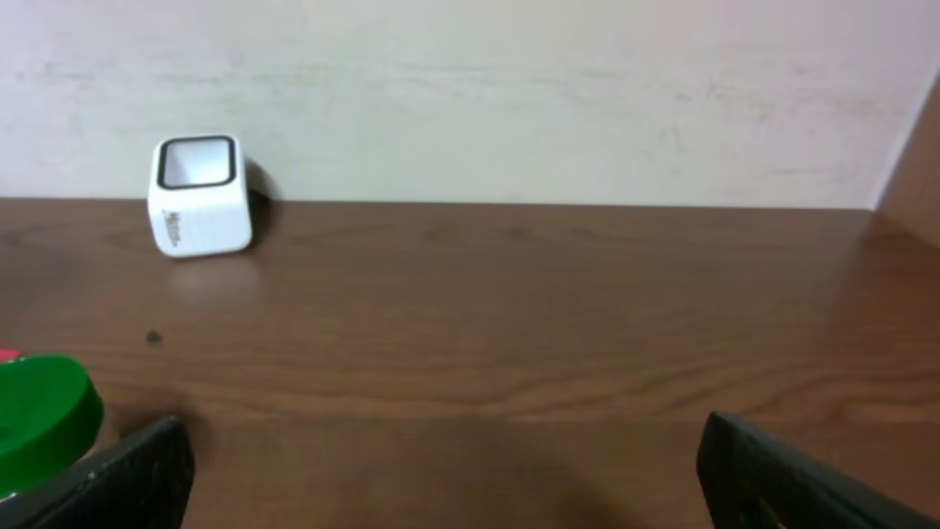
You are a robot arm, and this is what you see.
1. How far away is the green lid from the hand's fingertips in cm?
20.9
